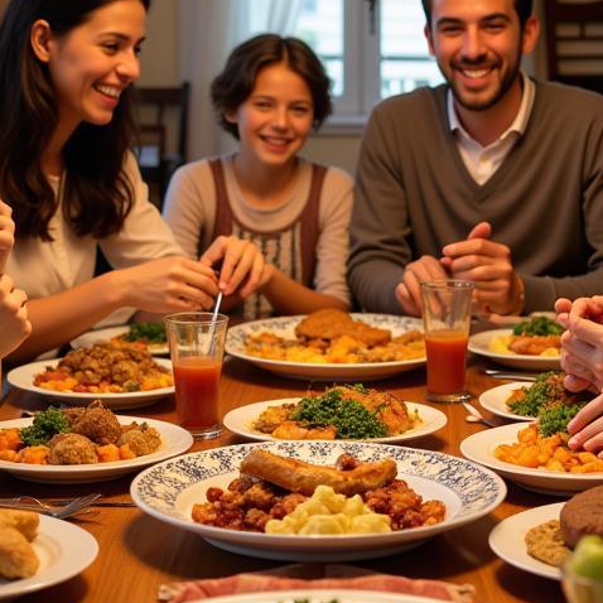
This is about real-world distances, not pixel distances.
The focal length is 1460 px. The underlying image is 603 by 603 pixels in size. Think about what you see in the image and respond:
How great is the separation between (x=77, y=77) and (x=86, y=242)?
1.12 ft

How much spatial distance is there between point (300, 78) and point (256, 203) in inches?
12.0

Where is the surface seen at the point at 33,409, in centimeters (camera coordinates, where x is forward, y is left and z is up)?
(215, 39, -16)

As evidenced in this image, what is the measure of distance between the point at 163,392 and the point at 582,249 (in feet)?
4.62

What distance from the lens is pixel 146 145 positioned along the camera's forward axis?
6.52 m

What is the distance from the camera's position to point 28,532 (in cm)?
145

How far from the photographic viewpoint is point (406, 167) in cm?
325

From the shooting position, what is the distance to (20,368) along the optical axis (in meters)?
2.30

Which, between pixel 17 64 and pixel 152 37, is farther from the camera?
pixel 152 37

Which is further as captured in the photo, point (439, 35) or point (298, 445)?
point (439, 35)

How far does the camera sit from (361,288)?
3.11 meters

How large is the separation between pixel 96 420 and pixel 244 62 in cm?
165

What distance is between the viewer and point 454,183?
3227mm

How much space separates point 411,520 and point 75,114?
5.16 ft

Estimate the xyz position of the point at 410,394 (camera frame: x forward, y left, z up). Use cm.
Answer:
(222, -16, -14)

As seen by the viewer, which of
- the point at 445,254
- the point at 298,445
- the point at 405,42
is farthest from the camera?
the point at 405,42

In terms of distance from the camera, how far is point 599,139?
3.17 metres

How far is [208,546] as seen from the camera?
1.54 meters

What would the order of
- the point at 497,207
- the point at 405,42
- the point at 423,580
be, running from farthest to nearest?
1. the point at 405,42
2. the point at 497,207
3. the point at 423,580

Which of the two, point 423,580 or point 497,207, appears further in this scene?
point 497,207

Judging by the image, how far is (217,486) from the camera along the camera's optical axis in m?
1.62

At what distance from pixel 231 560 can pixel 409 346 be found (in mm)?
928

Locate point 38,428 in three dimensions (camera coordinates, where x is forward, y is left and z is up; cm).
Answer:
(180, 32, -15)
